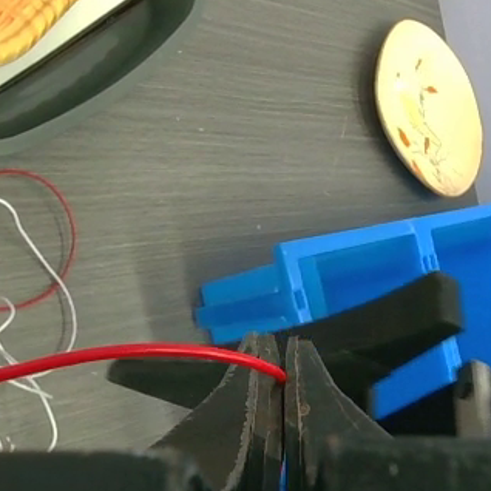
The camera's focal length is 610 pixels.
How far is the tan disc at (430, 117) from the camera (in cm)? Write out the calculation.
Real size: about 19.7 cm
Endpoints: (399, 23), (456, 195)
Size in the image = sqrt((456 - 399)^2 + (195 - 23)^2) = 181 px
Depth = focal length * real size / size in the image = 610 * 19.7 / 181 = 66.4 cm
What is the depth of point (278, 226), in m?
0.521
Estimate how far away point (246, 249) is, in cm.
49.3
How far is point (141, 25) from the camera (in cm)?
44.1
